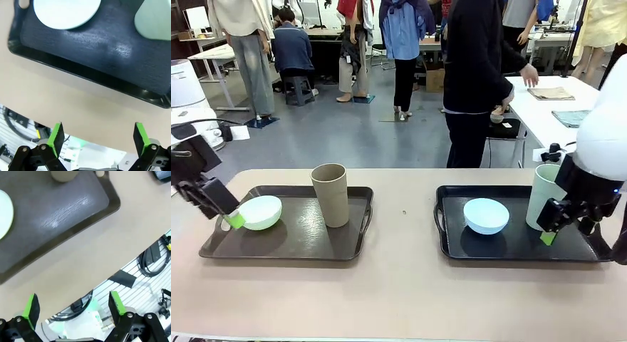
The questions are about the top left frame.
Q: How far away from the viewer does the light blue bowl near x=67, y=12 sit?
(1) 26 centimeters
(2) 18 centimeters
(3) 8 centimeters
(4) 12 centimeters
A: 2
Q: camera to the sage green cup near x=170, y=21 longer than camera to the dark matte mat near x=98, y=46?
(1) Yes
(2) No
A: 2
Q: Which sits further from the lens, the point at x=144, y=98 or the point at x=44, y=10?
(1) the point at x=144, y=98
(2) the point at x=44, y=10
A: 1
